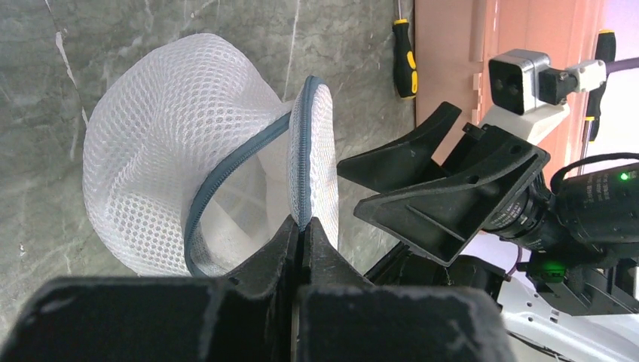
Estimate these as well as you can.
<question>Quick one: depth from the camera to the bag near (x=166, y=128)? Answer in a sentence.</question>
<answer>The distance between the lens and the bag near (x=166, y=128) is 6.8 inches.</answer>
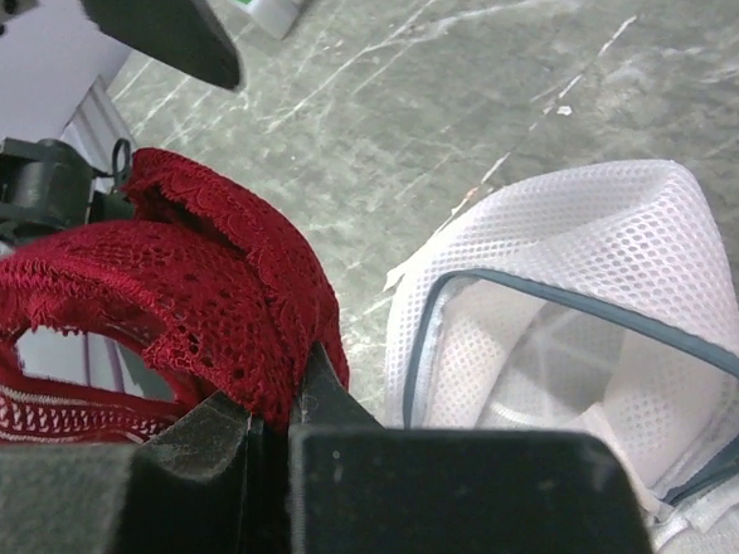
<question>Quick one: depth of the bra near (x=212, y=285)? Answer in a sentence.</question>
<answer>The distance between the lens and the bra near (x=212, y=285) is 4.0 inches.</answer>
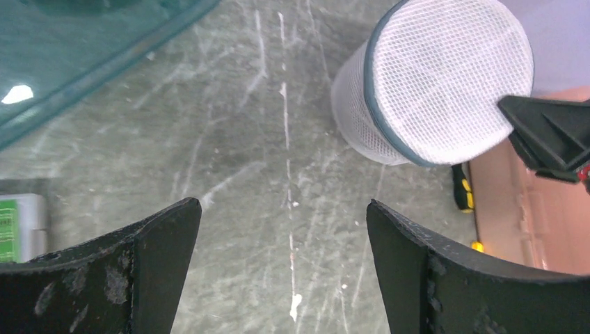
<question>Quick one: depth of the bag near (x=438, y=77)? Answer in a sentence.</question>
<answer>The distance between the lens and the bag near (x=438, y=77) is 10.4 inches.</answer>
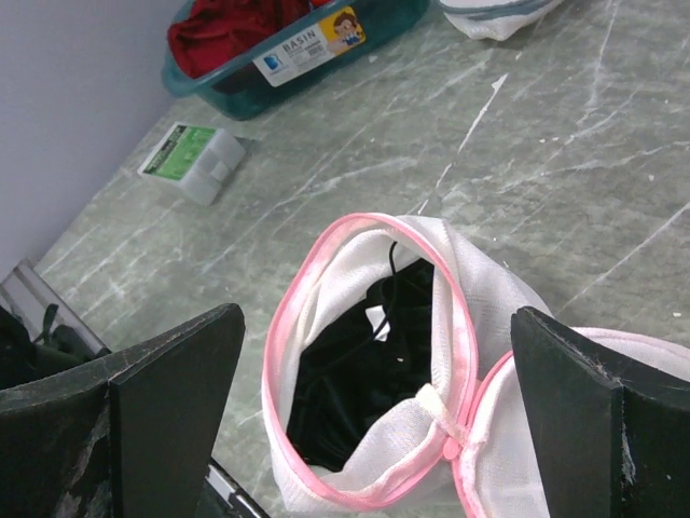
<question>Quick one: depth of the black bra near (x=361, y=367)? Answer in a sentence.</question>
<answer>The distance between the lens and the black bra near (x=361, y=367) is 11.9 inches.</answer>
